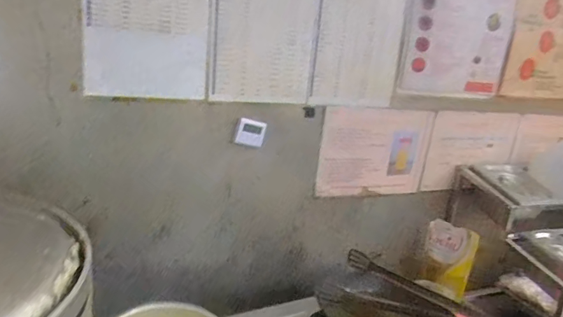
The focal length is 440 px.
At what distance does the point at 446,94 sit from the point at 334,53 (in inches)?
13.24

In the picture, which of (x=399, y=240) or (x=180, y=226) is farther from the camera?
(x=399, y=240)

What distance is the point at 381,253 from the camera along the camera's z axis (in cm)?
113.5

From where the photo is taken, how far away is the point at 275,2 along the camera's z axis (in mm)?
899

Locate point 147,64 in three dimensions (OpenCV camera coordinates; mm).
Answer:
(-252, -176, 829)

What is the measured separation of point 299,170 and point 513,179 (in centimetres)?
62.9

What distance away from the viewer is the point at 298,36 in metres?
0.94

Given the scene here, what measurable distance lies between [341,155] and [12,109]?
657 millimetres

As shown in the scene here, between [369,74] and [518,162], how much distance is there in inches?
21.23

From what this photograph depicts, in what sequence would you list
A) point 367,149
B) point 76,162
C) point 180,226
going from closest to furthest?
point 76,162
point 180,226
point 367,149

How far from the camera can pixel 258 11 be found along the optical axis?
881 mm

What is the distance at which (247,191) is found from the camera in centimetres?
95.8

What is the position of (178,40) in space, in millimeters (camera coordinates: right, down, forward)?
(-195, -224, 836)

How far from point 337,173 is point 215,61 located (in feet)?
1.25

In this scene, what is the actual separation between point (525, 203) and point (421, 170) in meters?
0.25

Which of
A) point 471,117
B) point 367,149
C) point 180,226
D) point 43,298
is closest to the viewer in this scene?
point 43,298

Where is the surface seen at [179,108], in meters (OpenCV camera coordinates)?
(-0.196, -0.096, 0.845)

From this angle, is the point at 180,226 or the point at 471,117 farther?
the point at 471,117

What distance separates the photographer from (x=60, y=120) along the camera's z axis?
755 millimetres

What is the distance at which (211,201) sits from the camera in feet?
3.06

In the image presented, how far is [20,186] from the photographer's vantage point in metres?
0.77

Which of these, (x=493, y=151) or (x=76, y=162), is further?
(x=493, y=151)

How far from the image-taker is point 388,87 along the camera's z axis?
3.431ft
